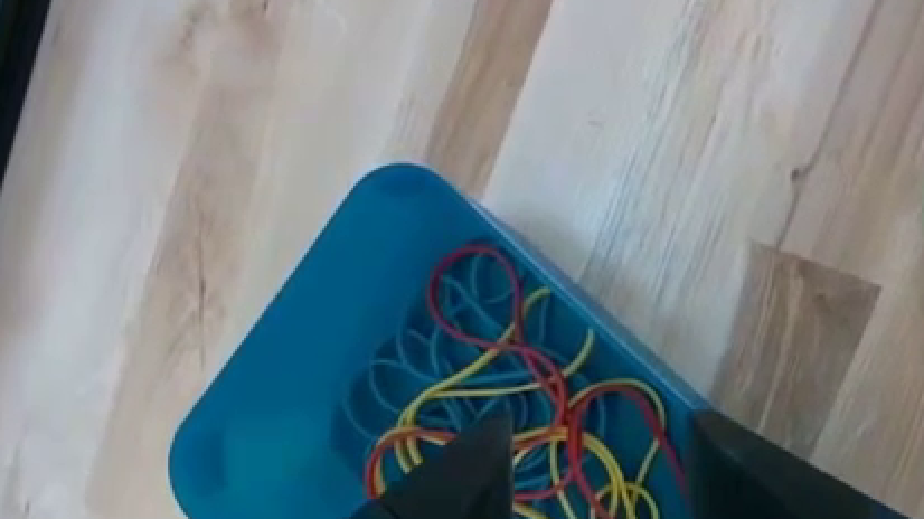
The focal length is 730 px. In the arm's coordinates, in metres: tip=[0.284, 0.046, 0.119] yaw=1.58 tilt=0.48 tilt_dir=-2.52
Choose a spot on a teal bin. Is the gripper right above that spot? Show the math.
Teal bin: at (271, 437)
Going straight down, the gripper lands at: (684, 394)
Offset right in the picture ≈ -0.135 m
Offset up in the picture ≈ -0.015 m
Picture right, in the arm's axes = (cos(yaw), sin(yaw)) = (cos(1.58), sin(1.58)) = (-0.009, 1.000)
Picture up, in the arm's axes = (-sin(yaw), cos(yaw)) = (-1.000, -0.009)
Move = offset right · picture right + offset up · picture up = -0.135 · (-0.009, 1.000) + (-0.015) · (-1.000, -0.009) = (0.016, -0.135) m
New position = tip + move = (0.284, 0.046) + (0.016, -0.135) = (0.300, -0.089) m
Length of the move = √(0.016² + (-0.135)²) = 0.136 m
Lined up (within 0.02 m)? 0.136 ≥ 0.02, so no
